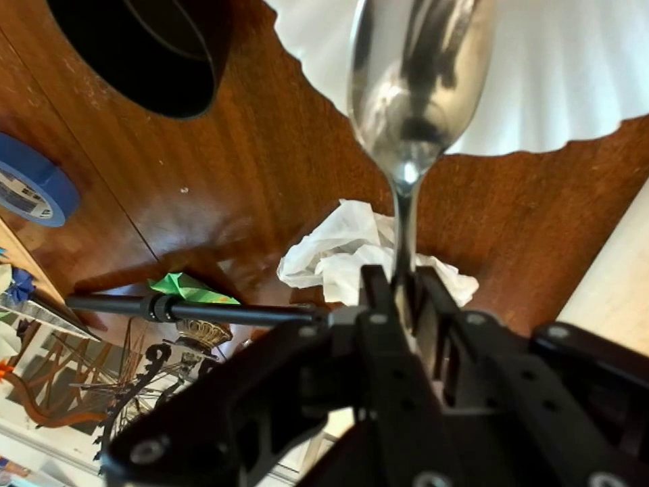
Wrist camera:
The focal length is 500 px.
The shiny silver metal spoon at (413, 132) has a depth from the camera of 13.9 centimeters.
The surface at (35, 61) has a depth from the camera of 32.2 centimeters.
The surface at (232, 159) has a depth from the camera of 34.2 centimeters.
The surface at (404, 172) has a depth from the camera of 14.5 centimeters.
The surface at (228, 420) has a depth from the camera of 9.0 centimeters.
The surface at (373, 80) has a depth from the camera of 13.5 centimeters.
